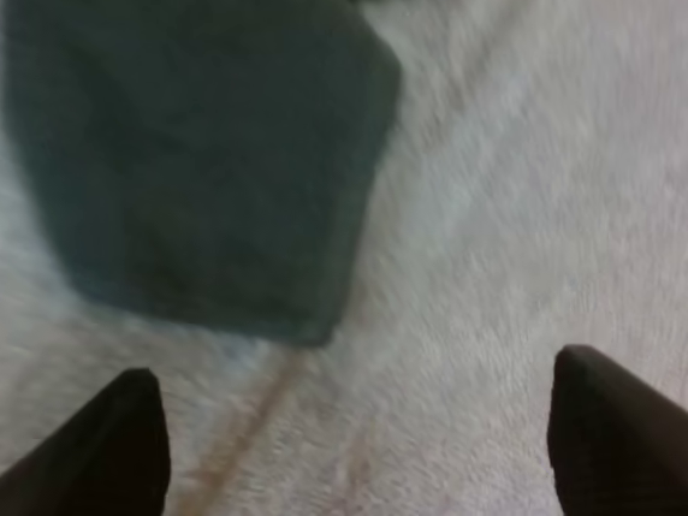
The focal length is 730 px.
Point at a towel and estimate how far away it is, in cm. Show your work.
Position in the image: (184, 119)
Edge pixels: (12, 142), (385, 142)
Size in pixels = 385 - 12 = 373 px
Actual size: about 12.6 cm
Depth = focal length * actual size / size in pixels = 730 * 12.6 / 373 = 24.7 cm
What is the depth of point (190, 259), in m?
0.243
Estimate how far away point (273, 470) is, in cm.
23.3
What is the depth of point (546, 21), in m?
0.274
